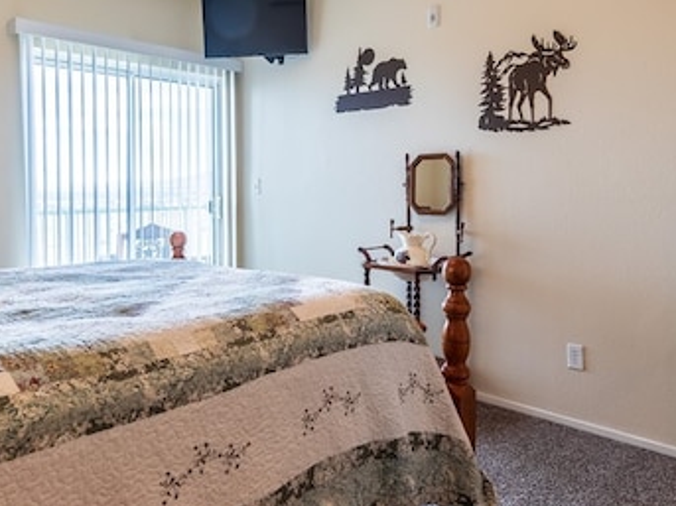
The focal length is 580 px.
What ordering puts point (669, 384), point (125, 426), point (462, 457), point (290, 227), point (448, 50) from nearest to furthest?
point (125, 426), point (462, 457), point (669, 384), point (448, 50), point (290, 227)

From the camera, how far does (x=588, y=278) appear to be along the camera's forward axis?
113 inches

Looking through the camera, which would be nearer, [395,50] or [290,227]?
[395,50]

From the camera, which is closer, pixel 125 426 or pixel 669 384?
pixel 125 426

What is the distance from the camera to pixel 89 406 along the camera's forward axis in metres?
1.02

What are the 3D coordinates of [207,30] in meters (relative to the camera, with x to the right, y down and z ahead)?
(-0.95, -1.61, 4.02)

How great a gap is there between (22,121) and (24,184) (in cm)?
38

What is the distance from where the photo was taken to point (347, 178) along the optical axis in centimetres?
380

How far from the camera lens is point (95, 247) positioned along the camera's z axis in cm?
367

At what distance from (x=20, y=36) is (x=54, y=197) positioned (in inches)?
38.6

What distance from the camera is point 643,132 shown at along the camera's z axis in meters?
2.63

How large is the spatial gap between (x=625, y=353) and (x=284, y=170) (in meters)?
2.43

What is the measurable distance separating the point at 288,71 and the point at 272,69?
172 mm

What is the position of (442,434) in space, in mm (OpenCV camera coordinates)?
(299, 523, 1792)

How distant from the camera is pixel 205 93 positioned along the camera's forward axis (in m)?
4.28

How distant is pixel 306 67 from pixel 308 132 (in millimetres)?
460

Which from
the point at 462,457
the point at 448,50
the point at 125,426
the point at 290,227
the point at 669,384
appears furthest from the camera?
the point at 290,227

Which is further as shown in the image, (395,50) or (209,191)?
(209,191)

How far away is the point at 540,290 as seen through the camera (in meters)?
3.03

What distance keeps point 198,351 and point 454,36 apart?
260 centimetres

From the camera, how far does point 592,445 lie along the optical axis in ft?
9.14

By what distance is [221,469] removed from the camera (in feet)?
4.04

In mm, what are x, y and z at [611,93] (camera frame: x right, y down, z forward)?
(1249, -742, 2699)
